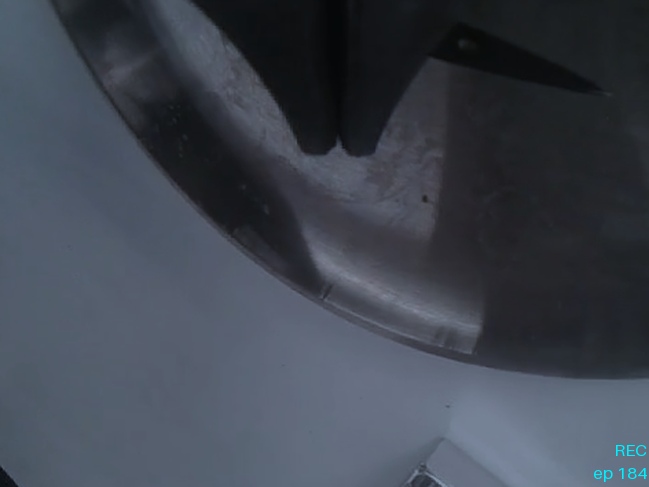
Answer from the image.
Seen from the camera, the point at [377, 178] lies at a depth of 19 cm.
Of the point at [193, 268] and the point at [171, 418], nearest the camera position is the point at [193, 268].
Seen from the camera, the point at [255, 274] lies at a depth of 26 cm.
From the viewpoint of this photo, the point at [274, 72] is 9 cm away.
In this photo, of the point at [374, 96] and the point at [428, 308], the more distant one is the point at [428, 308].
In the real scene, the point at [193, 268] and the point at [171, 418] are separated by 13 cm, point to point.
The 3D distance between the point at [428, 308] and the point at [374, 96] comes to 11 cm.
